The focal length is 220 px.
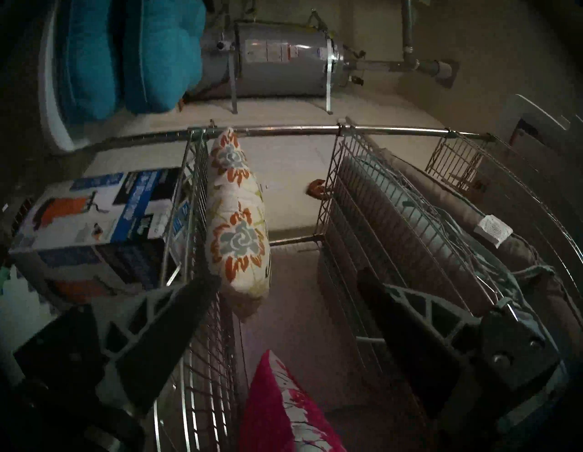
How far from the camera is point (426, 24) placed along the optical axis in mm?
1935

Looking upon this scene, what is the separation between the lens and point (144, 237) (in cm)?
30.4

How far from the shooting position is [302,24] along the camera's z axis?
1946 mm

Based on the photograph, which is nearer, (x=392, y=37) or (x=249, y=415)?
(x=249, y=415)

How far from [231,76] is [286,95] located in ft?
2.189

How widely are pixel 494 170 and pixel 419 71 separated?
184.2cm

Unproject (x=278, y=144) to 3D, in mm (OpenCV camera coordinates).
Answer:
(-70, -536, 1537)

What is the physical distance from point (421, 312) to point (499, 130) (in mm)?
2389

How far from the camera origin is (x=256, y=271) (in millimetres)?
313

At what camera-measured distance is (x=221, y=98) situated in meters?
2.005

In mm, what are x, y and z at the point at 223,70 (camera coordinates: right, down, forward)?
(-527, -1211, 1662)

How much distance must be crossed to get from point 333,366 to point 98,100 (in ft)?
2.849

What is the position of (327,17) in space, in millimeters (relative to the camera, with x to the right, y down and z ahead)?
(392, -2051, 1930)

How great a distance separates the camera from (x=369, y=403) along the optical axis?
1.917 ft

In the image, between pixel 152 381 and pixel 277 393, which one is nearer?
pixel 152 381

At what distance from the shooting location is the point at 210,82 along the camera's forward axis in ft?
5.634

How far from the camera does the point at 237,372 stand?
0.647 metres

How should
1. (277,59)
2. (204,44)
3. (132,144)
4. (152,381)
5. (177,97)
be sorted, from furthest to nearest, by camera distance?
(277,59), (204,44), (132,144), (177,97), (152,381)

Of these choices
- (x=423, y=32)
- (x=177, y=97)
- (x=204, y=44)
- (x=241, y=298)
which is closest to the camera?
(x=241, y=298)

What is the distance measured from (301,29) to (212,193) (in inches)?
82.43

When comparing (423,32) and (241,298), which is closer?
(241,298)

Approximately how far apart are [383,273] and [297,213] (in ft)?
1.991

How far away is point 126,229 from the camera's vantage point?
31.3 centimetres
